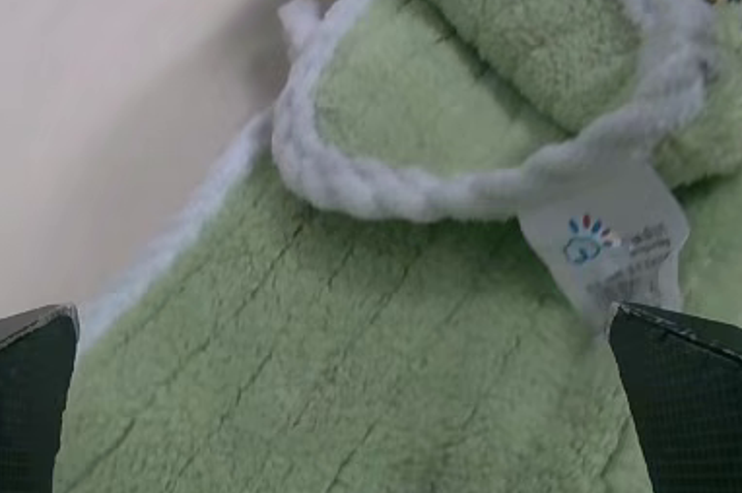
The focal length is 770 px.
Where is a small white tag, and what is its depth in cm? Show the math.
Pixel: (610, 241)
Edge pixels: (557, 283), (684, 219)
Apparent span = sqrt((684 - 557)^2 + (283 - 219)^2) = 142 px
Physical span ≈ 2.4 cm
Depth = focal length * physical span / apparent span = 770 * 2.4 / 142 = 13.0 cm
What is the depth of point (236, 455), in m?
0.129
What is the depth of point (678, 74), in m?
0.138
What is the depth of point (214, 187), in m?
0.166
